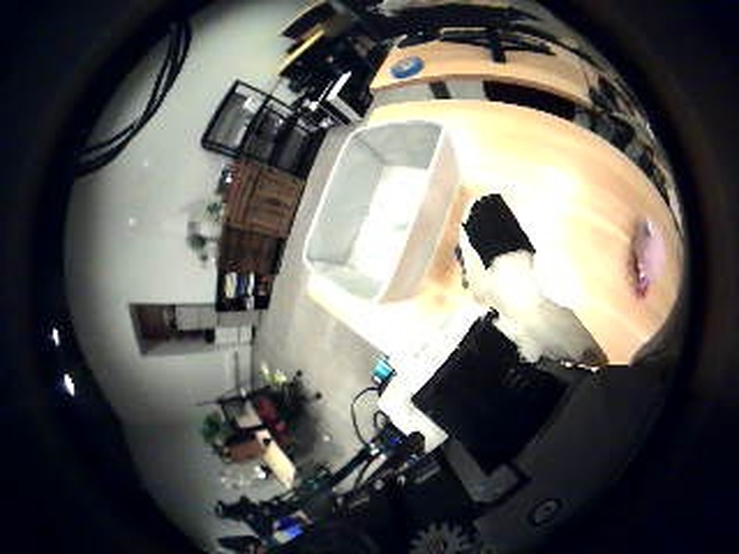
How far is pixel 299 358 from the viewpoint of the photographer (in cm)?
193.9

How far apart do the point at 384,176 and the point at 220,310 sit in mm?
2627

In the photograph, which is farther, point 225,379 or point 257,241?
point 225,379

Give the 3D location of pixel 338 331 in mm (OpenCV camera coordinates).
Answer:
(-283, 550, 1579)

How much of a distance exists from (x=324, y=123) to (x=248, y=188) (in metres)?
1.31

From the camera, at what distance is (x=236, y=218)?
1605 millimetres

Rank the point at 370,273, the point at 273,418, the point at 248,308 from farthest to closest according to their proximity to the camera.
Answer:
the point at 248,308
the point at 273,418
the point at 370,273

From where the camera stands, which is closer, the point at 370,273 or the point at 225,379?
the point at 370,273

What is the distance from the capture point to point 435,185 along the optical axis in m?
0.25

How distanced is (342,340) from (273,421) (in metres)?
1.13

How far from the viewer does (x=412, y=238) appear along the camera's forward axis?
10.39 inches

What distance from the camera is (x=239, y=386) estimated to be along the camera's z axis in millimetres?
2634

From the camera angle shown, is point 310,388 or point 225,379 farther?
point 225,379

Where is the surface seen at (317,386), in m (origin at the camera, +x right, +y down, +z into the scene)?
(-0.579, 1.296, 1.722)

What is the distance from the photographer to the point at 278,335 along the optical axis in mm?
2268

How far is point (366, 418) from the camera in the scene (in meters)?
1.33

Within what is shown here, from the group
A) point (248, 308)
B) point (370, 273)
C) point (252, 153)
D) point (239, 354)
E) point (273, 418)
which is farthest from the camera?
point (239, 354)

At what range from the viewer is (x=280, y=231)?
6.812ft

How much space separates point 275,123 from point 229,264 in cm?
189.9

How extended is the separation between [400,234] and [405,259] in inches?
6.26

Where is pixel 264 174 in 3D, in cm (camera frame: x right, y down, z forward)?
(-118.4, -112.2, 163.5)

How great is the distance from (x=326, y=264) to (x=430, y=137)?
36.8 cm

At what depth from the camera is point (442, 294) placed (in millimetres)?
359
